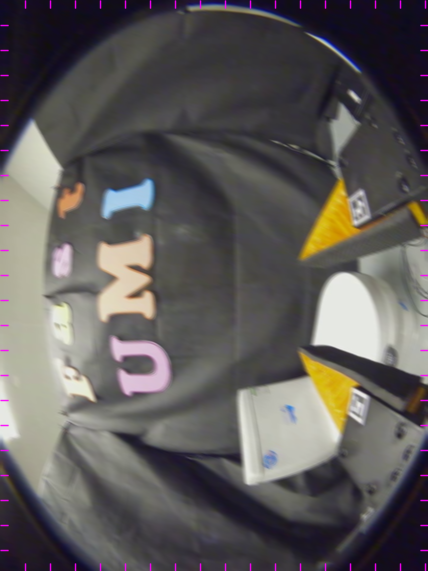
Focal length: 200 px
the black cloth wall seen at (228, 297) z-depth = 79 cm
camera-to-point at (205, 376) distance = 79 cm
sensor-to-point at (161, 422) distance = 80 cm
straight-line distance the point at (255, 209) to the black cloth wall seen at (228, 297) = 38 cm
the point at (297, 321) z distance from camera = 79 cm
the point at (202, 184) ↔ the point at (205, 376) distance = 80 cm
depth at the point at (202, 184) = 78 cm
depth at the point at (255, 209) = 79 cm
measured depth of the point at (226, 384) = 79 cm
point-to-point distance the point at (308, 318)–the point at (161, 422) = 93 cm
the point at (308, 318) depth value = 79 cm
